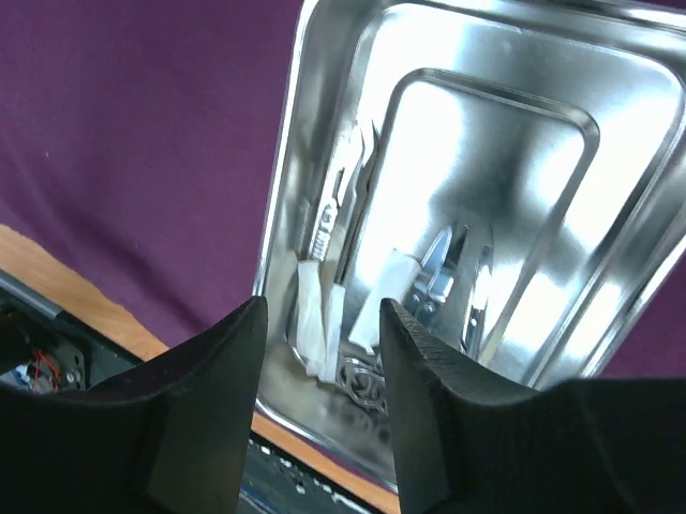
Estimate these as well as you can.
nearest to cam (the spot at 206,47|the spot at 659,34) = spot at 659,34
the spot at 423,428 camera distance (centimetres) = 7.6
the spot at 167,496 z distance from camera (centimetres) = 7.0
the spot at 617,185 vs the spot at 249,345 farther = spot at 617,185
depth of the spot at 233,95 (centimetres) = 23.9
